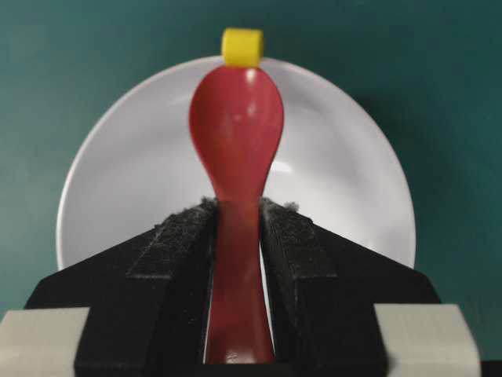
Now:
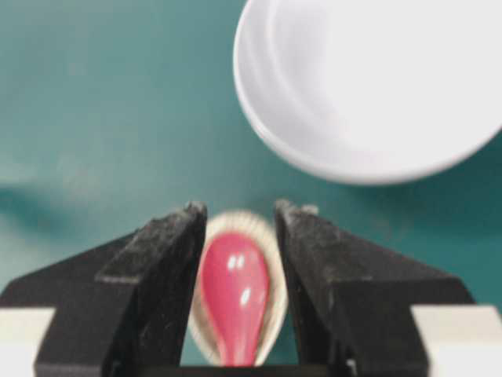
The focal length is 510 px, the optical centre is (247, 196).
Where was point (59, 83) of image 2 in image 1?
out of view
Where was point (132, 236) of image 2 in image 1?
on the gripper
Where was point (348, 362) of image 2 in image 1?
on the gripper
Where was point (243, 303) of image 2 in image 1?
out of view
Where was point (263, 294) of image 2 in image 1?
out of view
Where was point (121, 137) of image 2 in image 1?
out of view
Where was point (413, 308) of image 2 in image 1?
on the gripper
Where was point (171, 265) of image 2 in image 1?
on the gripper
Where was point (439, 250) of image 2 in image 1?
out of view
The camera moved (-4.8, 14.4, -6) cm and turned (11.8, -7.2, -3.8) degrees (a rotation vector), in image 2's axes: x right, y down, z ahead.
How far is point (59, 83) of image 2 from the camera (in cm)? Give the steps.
In image 1: out of view, so can't triangulate
Depth ≈ 39.8 cm
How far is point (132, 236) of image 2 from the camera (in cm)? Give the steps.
In image 1: it moves with the camera, so can't triangulate
Depth ≈ 11.7 cm
